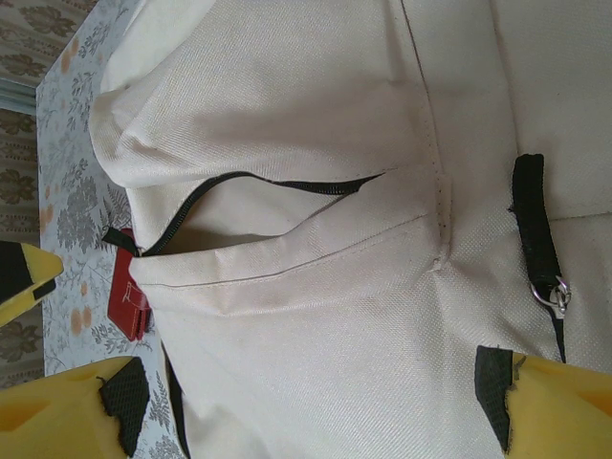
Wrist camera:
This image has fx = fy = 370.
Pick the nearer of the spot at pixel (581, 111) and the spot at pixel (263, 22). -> It's the spot at pixel (581, 111).
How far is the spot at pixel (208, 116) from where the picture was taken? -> It's 6.8 in away.
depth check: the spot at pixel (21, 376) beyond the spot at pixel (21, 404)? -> yes
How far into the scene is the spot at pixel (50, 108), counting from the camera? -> It's roughly 24.6 in from the lens.
